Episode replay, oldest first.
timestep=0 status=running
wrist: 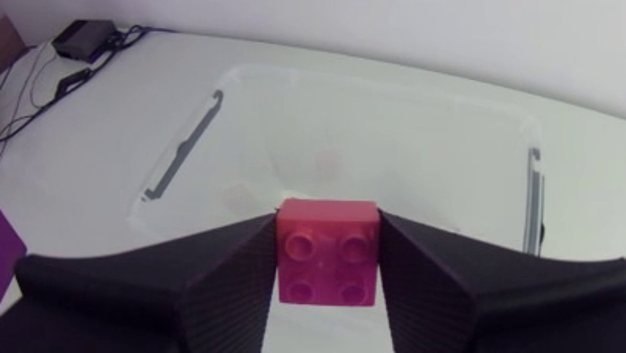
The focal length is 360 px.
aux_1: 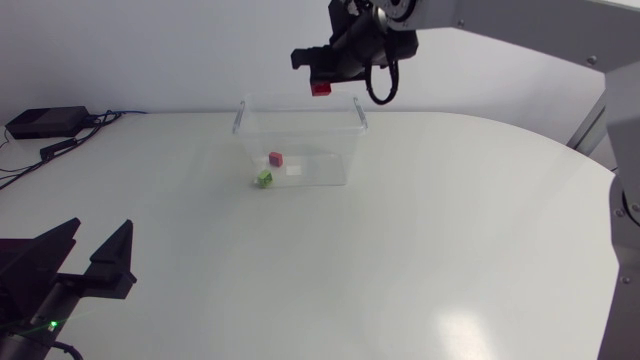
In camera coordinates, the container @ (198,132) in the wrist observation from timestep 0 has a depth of 11.9in.
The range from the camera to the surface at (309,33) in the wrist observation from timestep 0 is 22.7in.
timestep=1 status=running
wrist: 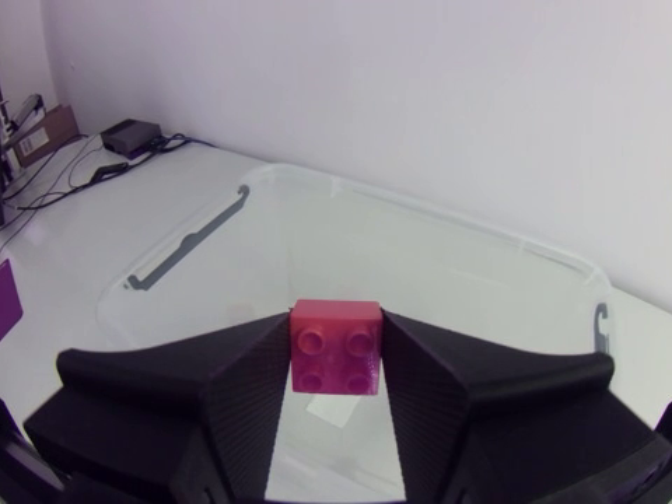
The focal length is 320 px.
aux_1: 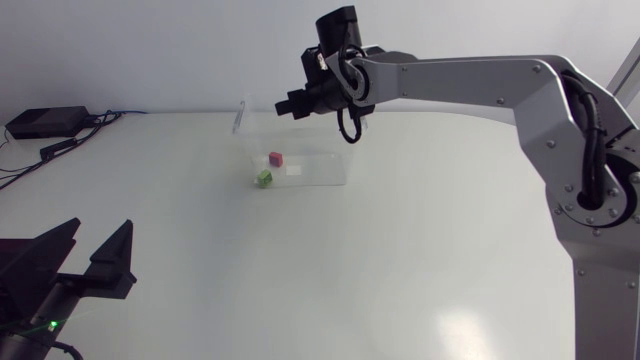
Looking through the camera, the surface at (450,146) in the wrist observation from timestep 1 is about 16.0in away.
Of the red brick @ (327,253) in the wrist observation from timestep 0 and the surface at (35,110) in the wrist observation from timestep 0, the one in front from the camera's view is the red brick @ (327,253) in the wrist observation from timestep 0.
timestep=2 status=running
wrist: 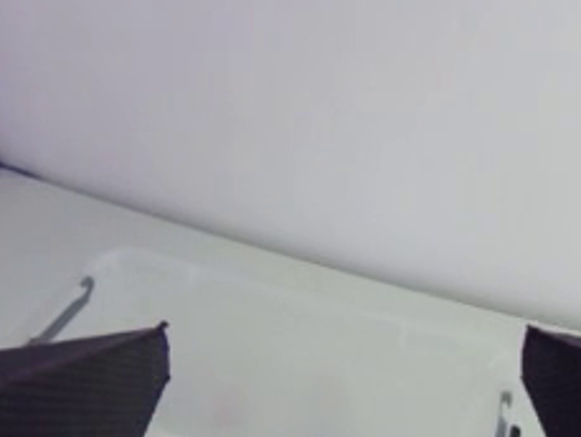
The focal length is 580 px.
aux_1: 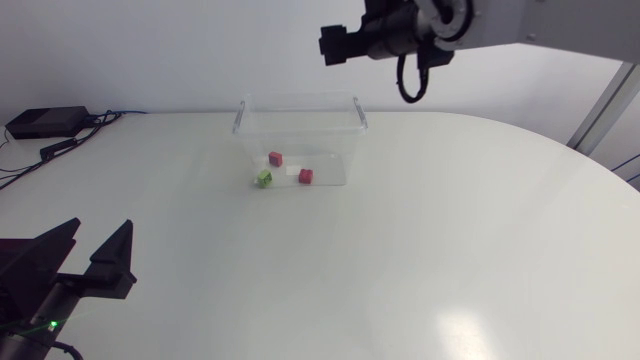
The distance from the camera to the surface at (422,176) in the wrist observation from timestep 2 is 21.2in.
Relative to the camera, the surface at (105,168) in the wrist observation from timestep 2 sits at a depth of 29.4in.
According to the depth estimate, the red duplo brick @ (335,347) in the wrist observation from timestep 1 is 3.8in from the camera.
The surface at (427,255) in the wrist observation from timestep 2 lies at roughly 23.2in from the camera.
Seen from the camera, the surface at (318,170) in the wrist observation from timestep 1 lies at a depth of 22.7in.
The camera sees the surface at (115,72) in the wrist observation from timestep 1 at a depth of 29.2in.
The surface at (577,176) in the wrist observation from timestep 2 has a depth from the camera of 18.1in.
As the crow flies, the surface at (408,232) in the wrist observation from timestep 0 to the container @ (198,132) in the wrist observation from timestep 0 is 10.3in.
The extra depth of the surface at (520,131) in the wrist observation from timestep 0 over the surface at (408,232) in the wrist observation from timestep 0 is 6.2in.
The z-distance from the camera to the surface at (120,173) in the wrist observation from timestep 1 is 25.2in.
